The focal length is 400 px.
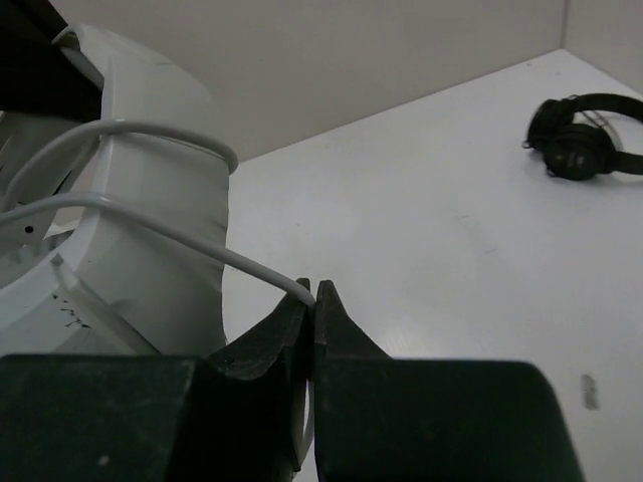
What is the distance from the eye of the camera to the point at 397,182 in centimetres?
58.6

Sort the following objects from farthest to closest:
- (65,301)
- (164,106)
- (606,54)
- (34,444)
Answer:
1. (606,54)
2. (164,106)
3. (65,301)
4. (34,444)

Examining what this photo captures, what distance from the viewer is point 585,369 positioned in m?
0.35

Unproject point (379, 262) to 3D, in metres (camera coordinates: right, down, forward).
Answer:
(0.061, 0.031, 0.497)

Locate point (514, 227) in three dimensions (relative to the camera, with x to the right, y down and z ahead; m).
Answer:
(0.224, -0.013, 0.476)

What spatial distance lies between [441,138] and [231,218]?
36.0 centimetres

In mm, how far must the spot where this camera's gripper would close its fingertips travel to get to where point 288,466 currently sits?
75

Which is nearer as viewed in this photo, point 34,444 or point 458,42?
point 34,444

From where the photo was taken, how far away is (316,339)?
0.292ft

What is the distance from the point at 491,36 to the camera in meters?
0.67

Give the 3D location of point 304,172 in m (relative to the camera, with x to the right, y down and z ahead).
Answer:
(-0.043, -0.111, 0.665)

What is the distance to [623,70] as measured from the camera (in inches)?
23.06

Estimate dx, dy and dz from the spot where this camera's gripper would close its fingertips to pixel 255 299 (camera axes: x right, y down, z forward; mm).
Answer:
(-91, 61, 363)

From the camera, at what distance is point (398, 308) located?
1.464 feet

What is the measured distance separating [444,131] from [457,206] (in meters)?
0.17

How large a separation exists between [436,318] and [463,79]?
1.614ft

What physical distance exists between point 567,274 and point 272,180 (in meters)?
0.46

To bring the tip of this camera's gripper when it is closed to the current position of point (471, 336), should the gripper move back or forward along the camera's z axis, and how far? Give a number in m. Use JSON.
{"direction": "forward", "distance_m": 0.253}

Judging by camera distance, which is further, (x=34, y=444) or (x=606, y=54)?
(x=606, y=54)

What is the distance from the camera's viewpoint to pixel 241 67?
24.48 inches

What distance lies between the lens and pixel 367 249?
20.35 inches

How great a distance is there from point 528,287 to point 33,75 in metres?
0.44

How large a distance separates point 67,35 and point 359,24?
20.70 inches

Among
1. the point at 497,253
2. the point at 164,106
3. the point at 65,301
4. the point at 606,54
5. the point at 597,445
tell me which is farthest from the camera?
the point at 606,54

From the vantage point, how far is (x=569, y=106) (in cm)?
51.0

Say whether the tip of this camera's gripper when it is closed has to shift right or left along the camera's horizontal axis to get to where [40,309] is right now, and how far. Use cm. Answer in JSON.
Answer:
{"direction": "left", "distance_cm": 7.4}
